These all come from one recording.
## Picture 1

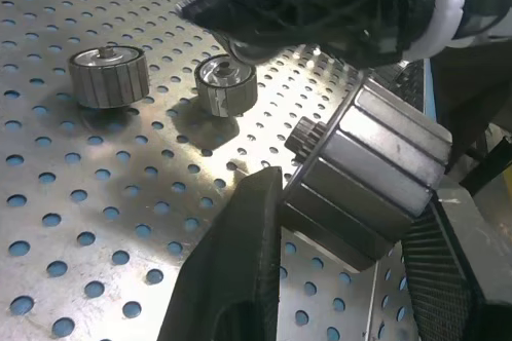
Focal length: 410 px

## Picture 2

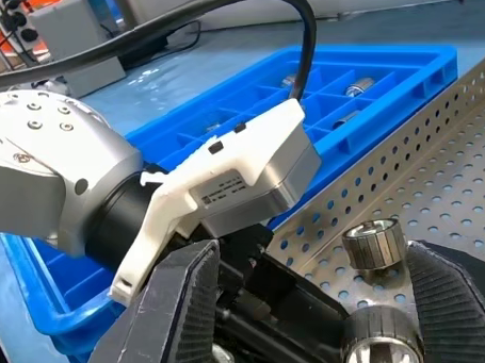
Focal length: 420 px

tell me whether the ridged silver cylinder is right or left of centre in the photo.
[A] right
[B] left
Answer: [A]
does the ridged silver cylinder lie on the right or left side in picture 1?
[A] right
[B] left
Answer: [B]
